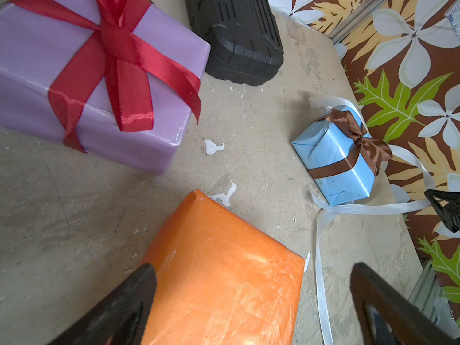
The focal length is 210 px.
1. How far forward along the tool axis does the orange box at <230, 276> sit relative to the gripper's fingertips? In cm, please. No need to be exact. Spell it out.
Four centimetres
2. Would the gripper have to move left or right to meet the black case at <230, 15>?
Left
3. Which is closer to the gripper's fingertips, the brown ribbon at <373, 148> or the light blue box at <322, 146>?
The light blue box
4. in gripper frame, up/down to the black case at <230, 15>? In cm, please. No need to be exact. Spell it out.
Up thirteen centimetres
